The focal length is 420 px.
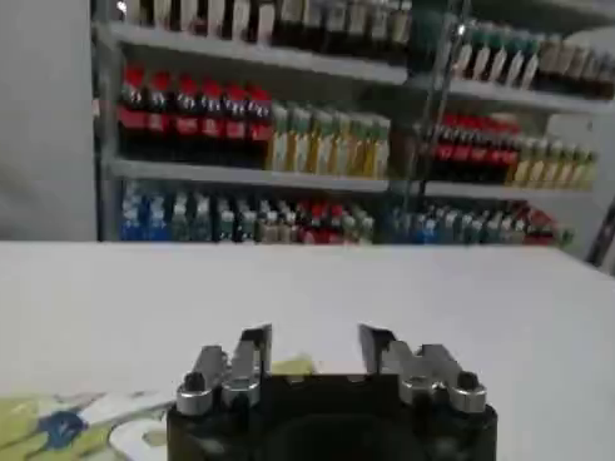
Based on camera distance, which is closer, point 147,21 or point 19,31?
point 147,21

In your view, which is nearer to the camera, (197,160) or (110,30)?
(110,30)

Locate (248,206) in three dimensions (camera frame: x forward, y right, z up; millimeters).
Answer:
(1466, -210, 86)

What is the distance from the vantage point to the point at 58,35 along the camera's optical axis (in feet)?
4.841

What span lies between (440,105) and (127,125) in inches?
36.94

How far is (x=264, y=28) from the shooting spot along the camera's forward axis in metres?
1.188

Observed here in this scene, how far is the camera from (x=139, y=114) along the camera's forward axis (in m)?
1.147

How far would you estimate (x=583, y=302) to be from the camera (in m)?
0.578

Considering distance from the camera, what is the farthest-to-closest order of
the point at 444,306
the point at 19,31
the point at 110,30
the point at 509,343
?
the point at 19,31, the point at 110,30, the point at 444,306, the point at 509,343

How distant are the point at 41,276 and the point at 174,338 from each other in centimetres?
17.9

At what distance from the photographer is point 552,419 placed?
0.344 meters

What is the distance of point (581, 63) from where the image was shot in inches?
62.21

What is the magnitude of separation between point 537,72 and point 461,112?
317mm

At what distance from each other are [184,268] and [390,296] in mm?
251

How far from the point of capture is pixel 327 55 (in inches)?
50.58

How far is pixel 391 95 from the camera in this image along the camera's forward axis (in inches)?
57.96

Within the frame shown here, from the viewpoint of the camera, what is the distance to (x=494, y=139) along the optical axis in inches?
61.42

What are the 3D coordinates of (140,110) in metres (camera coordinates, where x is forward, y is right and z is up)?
(1.148, -0.469, 0.336)

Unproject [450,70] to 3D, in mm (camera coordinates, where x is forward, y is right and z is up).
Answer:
(1272, 433, 485)

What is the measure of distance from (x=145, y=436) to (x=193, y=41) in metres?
1.113

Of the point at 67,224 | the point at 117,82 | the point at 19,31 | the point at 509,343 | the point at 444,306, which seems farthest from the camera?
the point at 67,224

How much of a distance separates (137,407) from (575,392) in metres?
0.378

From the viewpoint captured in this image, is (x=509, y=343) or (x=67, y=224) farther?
(x=67, y=224)
